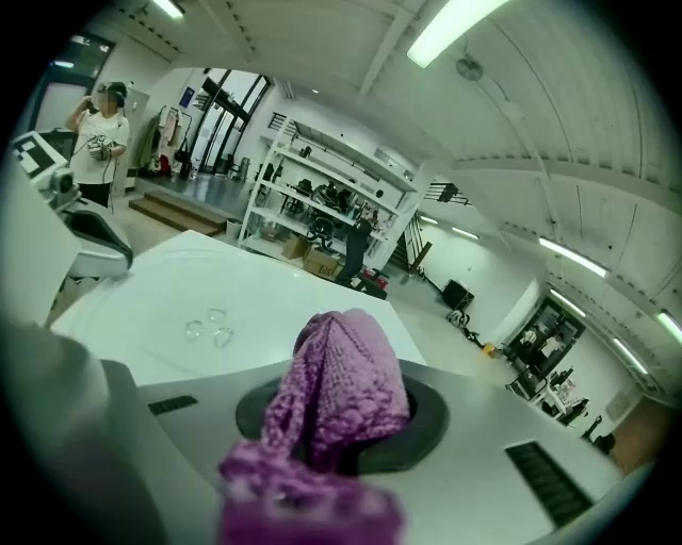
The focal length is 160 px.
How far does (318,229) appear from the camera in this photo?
210.1cm

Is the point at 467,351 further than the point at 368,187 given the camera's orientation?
No

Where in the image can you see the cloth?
(342, 382)

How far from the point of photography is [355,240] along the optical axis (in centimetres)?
171.4

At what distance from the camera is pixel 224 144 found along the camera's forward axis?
13.594 ft

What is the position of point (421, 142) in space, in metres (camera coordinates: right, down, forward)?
(1.247, -2.164, 2.043)

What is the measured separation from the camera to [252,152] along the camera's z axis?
5.731 metres

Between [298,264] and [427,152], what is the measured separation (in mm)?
2780

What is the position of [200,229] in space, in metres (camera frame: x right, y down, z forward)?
(-2.041, -0.637, 1.785)

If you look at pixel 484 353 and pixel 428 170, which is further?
pixel 484 353

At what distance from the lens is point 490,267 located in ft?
12.146

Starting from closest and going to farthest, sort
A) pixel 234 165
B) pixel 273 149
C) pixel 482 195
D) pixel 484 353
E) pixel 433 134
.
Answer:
pixel 273 149
pixel 433 134
pixel 482 195
pixel 484 353
pixel 234 165

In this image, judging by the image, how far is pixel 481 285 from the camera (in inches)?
152.28

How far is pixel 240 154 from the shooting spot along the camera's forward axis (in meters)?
5.267

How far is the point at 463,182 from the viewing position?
2.398 metres

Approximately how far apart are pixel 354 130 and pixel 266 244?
7.120 m

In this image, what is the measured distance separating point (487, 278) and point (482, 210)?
2.150 meters

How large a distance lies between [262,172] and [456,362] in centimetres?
423.5

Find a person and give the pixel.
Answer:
[102,127]
